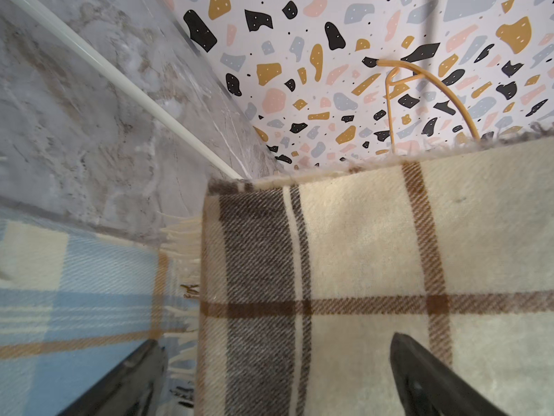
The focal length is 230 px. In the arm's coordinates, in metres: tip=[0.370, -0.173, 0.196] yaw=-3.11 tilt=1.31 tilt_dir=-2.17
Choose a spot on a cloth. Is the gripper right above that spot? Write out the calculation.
Cloth: pixel (43, 332)
Where the gripper would land: (59, 342)
Error right in the picture ≈ -0.010 m
Error up in the picture ≈ 0.005 m
Picture right, in the arm's axes = (cos(yaw), sin(yaw)) = (cos(-3.11), sin(-3.11)) = (-1.000, -0.032)
Picture up, in the arm's axes = (-sin(yaw), cos(yaw)) = (0.032, -1.000)
Move = error right * picture right + error up * picture up = -0.010 * (-1.000, -0.032) + 0.005 * (0.032, -1.000) = (0.010, -0.005) m
Target = tip + move = (0.370, -0.173) + (0.010, -0.005) = (0.380, -0.178) m
Length of the move = sqrt(0.010^2 + (-0.005)^2) = 0.011 m
Lined up (within 0.02 m)? 0.011 < 0.02, so yes
